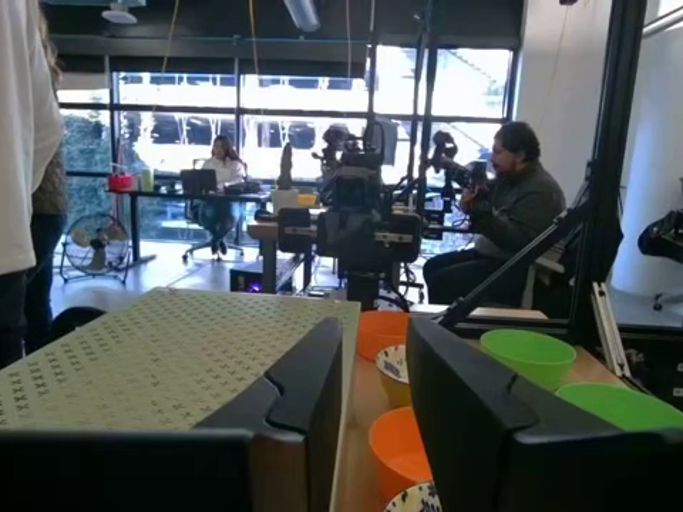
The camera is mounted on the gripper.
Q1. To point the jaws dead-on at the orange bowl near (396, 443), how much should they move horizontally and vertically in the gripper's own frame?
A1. The gripper should go 2 in right and 10 in down.

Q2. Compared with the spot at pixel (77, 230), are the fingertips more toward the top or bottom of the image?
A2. The fingertips are nearer the bottom of the image than the spot at pixel (77, 230).

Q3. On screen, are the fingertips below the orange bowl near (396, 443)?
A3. Nope.

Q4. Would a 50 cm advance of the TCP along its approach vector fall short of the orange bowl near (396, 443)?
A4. nope

